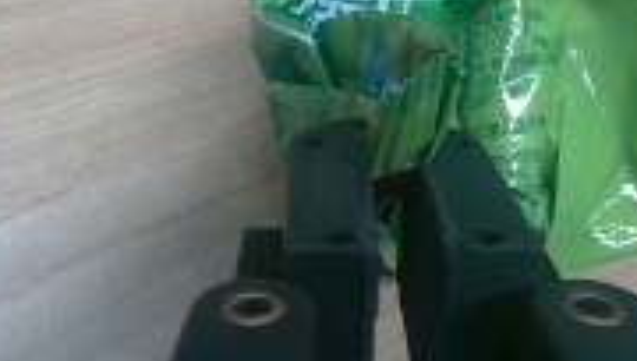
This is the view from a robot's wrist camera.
* **the crumpled green wrapper located at x=585, y=40 distance to camera:** 11.7 cm
* **pixel x=23, y=44 distance to camera:** 15.5 cm
* **pixel x=366, y=277 distance to camera:** 7.9 cm
* **pixel x=249, y=69 distance to camera:** 16.2 cm
* **pixel x=511, y=256 distance to camera:** 7.8 cm
* **pixel x=348, y=175 distance to camera:** 9.2 cm
